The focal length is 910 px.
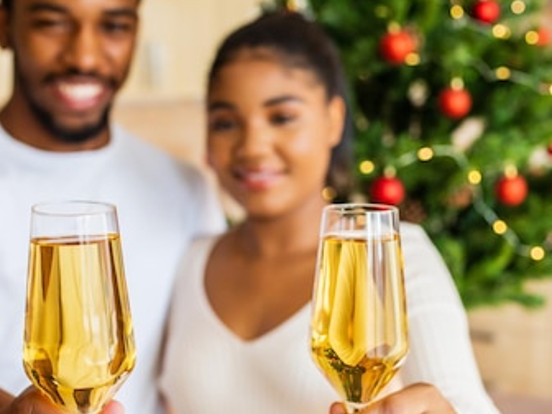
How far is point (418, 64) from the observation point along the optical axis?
1.64 meters

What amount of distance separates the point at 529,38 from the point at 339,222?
1.09 metres

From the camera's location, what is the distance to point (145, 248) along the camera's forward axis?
1.10 metres

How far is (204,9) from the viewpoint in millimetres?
3254

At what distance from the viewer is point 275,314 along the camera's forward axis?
1000 mm

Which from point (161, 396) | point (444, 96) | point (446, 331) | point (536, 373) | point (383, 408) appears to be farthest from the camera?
point (536, 373)

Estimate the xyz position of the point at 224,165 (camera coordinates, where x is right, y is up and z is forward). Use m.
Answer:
(-0.06, 0.05, 1.04)

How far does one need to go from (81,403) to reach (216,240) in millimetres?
514

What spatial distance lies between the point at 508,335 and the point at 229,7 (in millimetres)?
1527

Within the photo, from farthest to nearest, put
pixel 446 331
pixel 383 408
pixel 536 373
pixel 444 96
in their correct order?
pixel 536 373 → pixel 444 96 → pixel 446 331 → pixel 383 408

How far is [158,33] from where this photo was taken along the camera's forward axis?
10.00 ft

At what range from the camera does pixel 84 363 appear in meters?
0.62

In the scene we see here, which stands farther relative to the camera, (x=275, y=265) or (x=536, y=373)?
(x=536, y=373)

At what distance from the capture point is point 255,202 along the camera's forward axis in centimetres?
103

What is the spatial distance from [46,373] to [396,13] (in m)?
1.13

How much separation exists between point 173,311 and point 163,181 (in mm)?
186

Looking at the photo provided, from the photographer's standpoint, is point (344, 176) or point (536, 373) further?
point (536, 373)

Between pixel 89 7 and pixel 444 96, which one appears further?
pixel 444 96

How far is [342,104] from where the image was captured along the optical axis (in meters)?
1.13

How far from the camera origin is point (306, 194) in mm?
1056

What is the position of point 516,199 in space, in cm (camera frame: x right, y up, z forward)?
(42, 1, 159)

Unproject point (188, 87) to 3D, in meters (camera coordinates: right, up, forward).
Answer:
(-0.30, 0.41, 3.19)

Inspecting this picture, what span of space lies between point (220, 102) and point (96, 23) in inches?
6.3
